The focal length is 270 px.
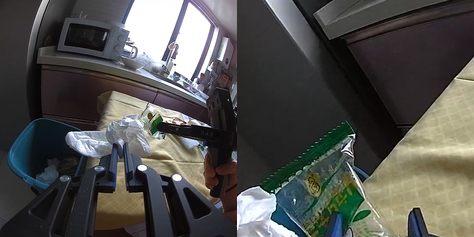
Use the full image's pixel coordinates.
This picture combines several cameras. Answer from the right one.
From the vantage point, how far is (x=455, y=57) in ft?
1.726

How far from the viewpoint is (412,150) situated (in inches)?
9.89

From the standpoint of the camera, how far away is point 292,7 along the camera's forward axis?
0.619m

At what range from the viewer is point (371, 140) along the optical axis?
2.607ft

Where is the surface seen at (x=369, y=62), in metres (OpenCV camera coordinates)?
(0.036, -0.145, 0.677)

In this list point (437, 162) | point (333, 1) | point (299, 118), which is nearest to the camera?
point (437, 162)

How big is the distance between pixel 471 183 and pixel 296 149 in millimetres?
985

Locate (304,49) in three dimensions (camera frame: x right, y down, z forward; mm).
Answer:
(-128, -174, 645)

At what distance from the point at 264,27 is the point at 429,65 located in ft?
1.396

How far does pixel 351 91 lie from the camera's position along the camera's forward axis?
0.743 m

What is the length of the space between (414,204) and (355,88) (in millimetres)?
569

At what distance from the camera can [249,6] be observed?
0.606 metres

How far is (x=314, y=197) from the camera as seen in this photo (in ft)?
0.415

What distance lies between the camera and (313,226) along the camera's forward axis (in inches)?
5.01

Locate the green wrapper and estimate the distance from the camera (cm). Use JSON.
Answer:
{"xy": [328, 196], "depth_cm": 12.0}

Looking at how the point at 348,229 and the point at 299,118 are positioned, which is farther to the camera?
the point at 299,118

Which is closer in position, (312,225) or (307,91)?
(312,225)

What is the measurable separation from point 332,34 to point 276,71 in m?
0.211
